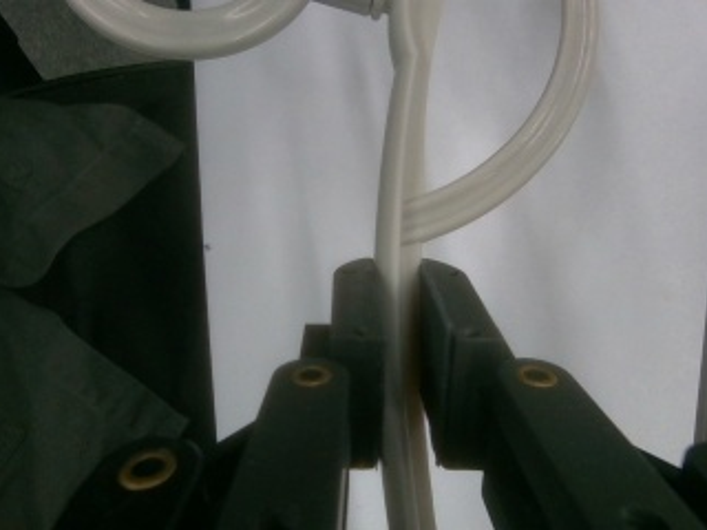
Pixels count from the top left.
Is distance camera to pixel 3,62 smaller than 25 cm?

no

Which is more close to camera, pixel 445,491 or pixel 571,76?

pixel 571,76

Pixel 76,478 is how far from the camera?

24.2 cm

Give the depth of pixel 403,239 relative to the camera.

8.4 cm

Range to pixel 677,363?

19.2 cm

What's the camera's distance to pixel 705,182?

21.2 cm

